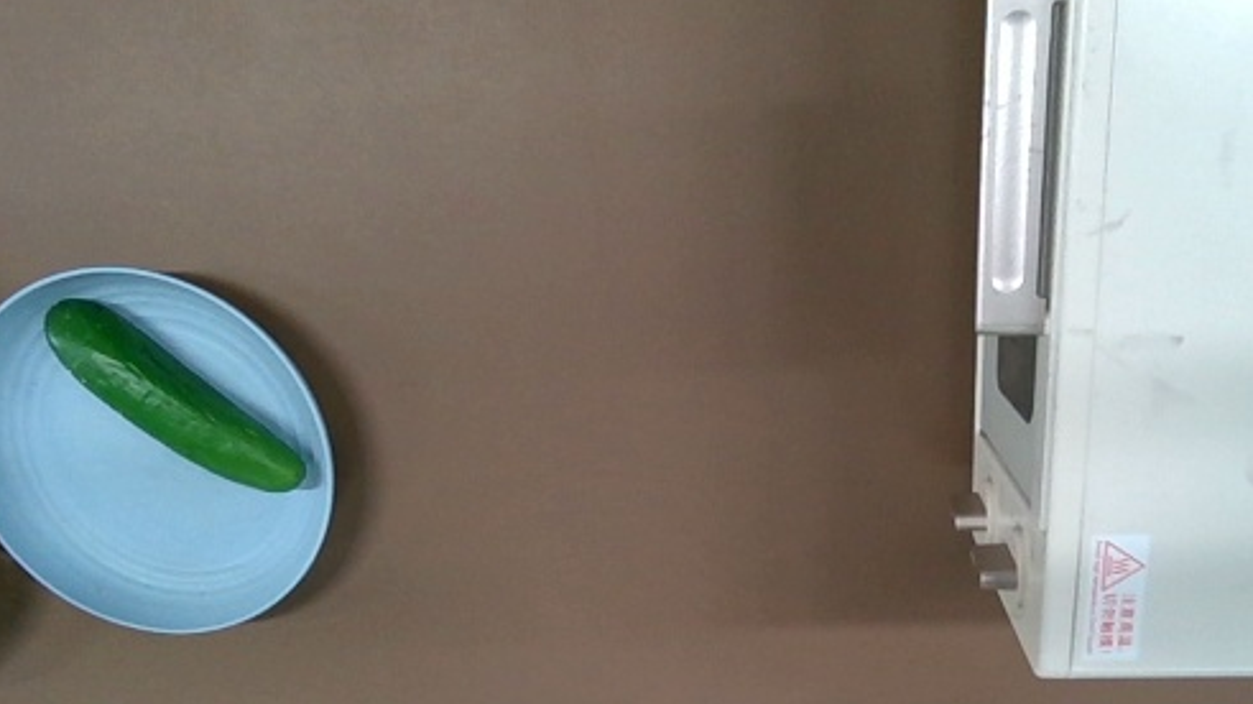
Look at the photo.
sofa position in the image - Not in this picture
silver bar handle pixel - (1022, 167)
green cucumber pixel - (179, 394)
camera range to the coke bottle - Not in view
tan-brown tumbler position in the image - Can't see any tan-brown tumbler
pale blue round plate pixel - (80, 539)
